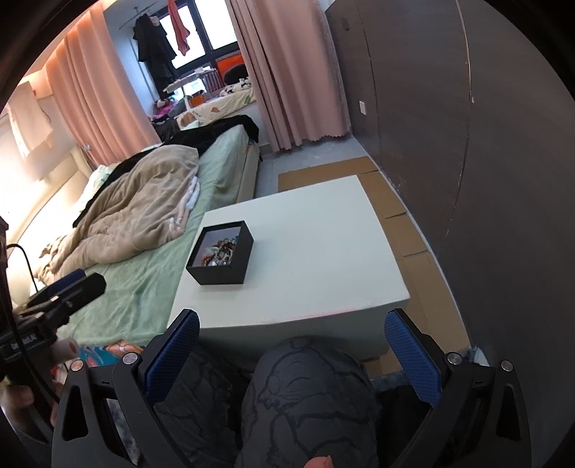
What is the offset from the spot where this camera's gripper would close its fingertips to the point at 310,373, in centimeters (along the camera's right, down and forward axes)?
(2.4, 12.8, 12.7)

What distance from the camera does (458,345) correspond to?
53.7cm

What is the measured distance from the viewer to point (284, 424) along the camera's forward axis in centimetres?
19.8

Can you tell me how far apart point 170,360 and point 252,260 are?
369 mm

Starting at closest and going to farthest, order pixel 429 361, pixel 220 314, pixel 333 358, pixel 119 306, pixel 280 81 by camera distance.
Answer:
pixel 429 361 → pixel 333 358 → pixel 220 314 → pixel 119 306 → pixel 280 81

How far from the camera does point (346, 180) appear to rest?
0.53 meters

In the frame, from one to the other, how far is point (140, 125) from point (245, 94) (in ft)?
3.33

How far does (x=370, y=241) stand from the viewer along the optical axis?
0.39 m

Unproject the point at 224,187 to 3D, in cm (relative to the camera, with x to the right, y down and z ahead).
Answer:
(-27.0, -24.7, 85.5)

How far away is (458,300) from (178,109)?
2760 millimetres

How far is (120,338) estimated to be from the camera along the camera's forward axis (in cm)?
37.1

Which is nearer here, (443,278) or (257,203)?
(257,203)

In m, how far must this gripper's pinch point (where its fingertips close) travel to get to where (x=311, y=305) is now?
0.22

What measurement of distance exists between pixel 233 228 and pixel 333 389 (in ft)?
1.18

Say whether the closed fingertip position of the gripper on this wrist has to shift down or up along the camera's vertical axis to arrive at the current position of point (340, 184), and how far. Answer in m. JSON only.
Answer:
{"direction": "up", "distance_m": 0.195}

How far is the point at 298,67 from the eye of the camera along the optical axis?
4.093ft

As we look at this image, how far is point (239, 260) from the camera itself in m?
0.41

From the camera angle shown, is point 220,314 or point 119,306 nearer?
point 220,314

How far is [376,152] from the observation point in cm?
128.0

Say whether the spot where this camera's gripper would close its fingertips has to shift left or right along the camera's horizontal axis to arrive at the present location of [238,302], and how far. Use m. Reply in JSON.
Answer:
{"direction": "left", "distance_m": 0.094}

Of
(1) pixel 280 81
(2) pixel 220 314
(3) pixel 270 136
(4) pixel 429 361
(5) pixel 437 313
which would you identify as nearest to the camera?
(4) pixel 429 361

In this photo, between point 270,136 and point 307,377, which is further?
point 270,136

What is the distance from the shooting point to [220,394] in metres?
0.30

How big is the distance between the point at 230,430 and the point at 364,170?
1.46 m

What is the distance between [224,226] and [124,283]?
0.38m

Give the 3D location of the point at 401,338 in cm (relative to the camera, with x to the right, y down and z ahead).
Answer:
(5.1, 4.1, 8.7)

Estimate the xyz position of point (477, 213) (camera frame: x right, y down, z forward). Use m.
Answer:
(0.534, -0.098, 0.463)
